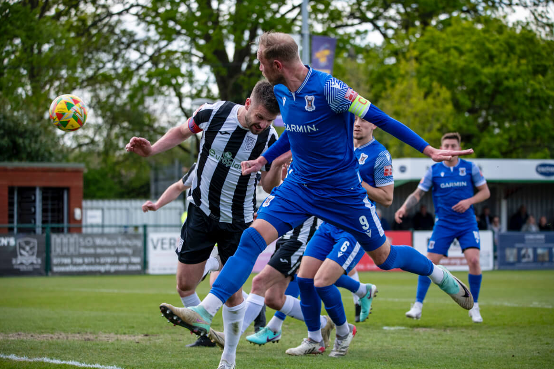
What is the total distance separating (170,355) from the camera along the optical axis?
5.74 metres

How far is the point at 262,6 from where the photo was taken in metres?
25.1

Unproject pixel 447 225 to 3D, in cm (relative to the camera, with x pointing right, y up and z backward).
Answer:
(253, -60, -924)

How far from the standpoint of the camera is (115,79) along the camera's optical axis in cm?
2756

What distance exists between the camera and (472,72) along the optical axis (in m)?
29.9

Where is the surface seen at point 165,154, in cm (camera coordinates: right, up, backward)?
(-817, 218, -4559)

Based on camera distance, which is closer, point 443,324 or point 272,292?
point 272,292

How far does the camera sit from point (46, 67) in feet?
83.5

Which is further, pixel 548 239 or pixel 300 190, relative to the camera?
pixel 548 239

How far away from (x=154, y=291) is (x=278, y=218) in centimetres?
947

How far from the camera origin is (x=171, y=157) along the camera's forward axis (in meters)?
47.0

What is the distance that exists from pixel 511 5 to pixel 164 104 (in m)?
19.1

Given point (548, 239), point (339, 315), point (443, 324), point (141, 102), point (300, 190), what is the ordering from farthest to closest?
point (141, 102), point (548, 239), point (443, 324), point (339, 315), point (300, 190)

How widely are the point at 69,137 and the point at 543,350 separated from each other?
36151mm

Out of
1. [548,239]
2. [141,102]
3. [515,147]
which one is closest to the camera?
[548,239]

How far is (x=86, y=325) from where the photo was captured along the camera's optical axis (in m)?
7.87

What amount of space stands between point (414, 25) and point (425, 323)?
25.7 metres

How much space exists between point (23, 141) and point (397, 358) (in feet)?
90.6

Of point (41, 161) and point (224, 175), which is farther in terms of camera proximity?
point (41, 161)

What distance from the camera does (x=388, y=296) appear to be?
40.8 ft

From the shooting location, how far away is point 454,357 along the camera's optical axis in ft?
18.9

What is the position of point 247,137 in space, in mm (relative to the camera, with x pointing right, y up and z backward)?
(-256, 414, -5491)

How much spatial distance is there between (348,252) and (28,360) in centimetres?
306
